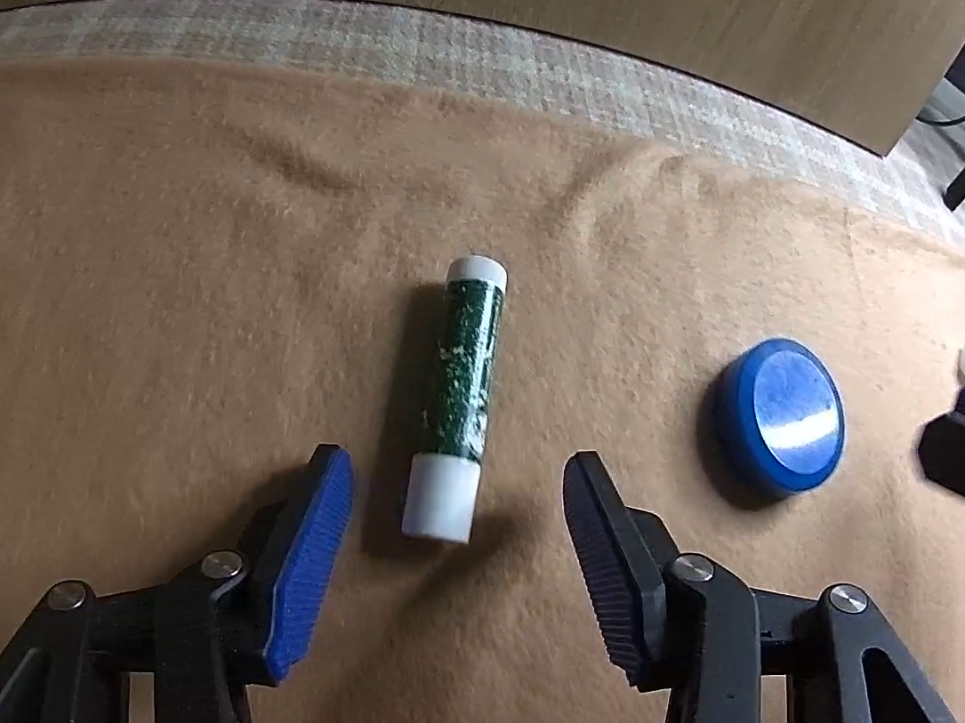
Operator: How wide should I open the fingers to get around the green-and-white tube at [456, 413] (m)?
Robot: 0.013 metres
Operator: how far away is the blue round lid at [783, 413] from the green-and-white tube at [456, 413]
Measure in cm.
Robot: 9.9 centimetres
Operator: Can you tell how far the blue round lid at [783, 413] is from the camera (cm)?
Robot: 14.0 centimetres
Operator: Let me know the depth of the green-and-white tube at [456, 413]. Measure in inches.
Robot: 4.7 inches
